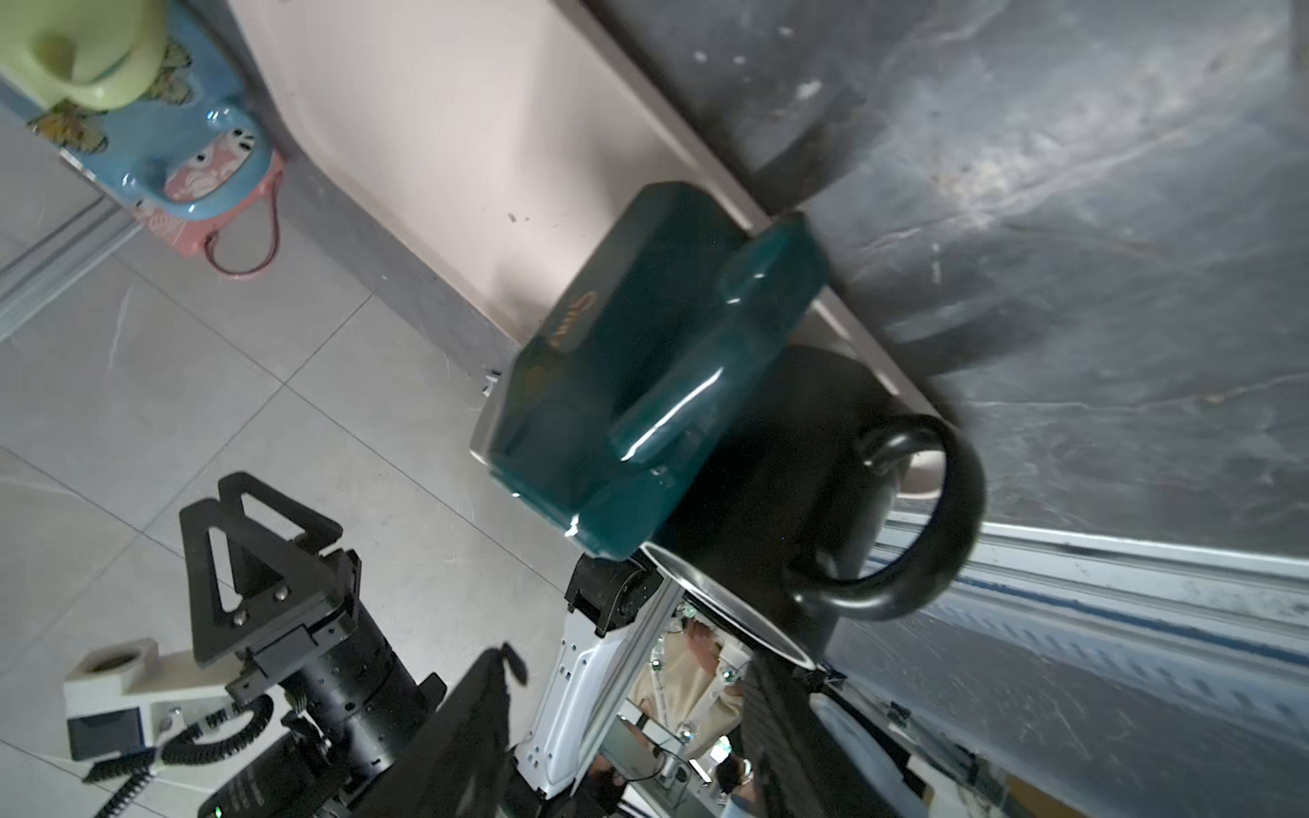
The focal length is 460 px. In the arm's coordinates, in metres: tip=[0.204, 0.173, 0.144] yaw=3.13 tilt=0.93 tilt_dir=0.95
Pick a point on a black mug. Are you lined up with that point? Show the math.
Black mug: at (765, 540)
Where the gripper would land if lowered vertically: (892, 238)
Gap right in the picture ≈ 0.022 m, after correcting for the viewing angle (in raw pixels, the point is left of the landing spot)
Gap up in the picture ≈ -0.059 m
Picture right, in the arm's axes = (cos(yaw), sin(yaw)) = (cos(3.13), sin(3.13)) = (-1.000, 0.012)
Picture up, in the arm's axes = (-sin(yaw), cos(yaw)) = (-0.012, -1.000)
Move = gap right × picture right + gap up × picture up = 0.022 × (-1.000, 0.012) + (-0.059) × (-0.012, -1.000) = (-0.021, 0.059) m
Goal = tip + move = (0.204, 0.173) + (-0.021, 0.059) = (0.183, 0.232) m
Length of the move = √((-0.021)² + 0.059²) = 0.063 m
Lined up (within 0.02 m)? 0.063 ≥ 0.02, so no
